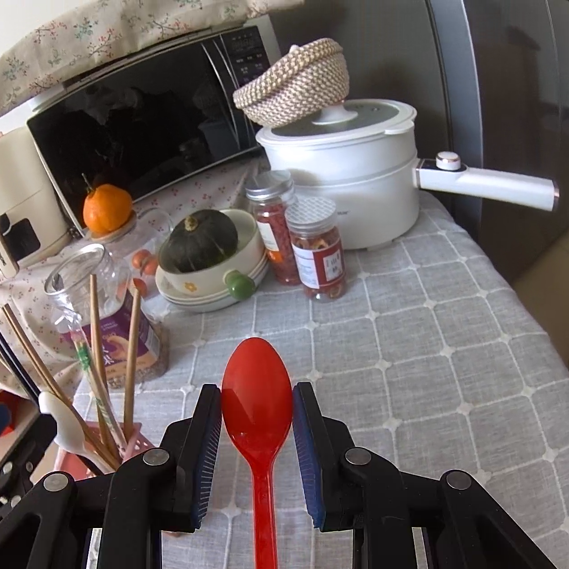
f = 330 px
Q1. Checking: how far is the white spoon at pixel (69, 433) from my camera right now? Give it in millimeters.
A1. 206

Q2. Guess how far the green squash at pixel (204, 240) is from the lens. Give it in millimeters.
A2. 424

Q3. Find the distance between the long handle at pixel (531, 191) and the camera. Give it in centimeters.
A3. 29.9

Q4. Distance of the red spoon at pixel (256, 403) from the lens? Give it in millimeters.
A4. 116

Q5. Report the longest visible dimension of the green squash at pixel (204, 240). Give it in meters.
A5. 0.116

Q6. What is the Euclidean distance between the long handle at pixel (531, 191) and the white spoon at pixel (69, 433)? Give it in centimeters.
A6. 55.7

